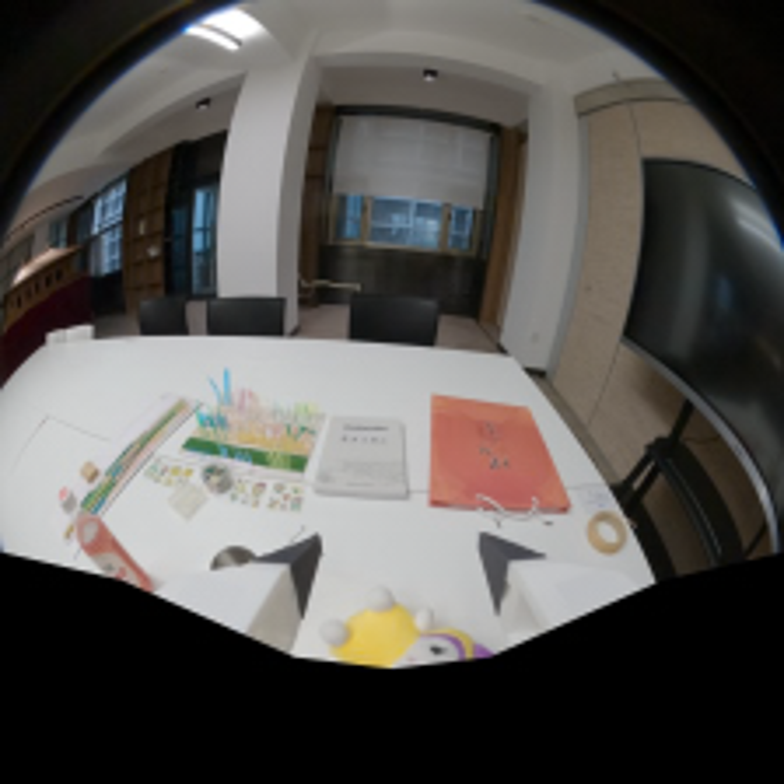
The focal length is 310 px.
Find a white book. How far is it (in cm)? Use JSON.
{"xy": [365, 460], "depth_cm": 60.2}
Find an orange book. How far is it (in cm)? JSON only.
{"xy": [498, 453], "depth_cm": 64.9}
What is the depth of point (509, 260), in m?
3.963
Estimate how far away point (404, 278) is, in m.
4.658
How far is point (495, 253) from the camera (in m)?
3.953
